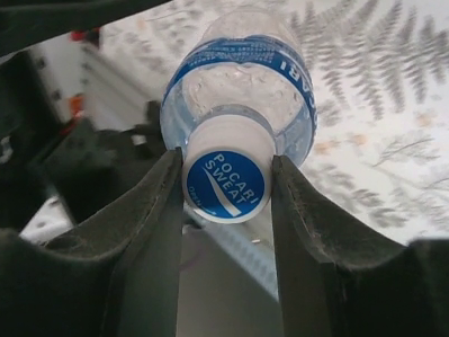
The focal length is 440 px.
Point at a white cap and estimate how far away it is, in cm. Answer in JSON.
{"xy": [231, 148], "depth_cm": 13.1}
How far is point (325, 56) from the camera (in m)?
0.373
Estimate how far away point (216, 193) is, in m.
0.103
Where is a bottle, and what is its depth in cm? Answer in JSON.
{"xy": [239, 105], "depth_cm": 16.3}
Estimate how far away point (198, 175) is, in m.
0.132
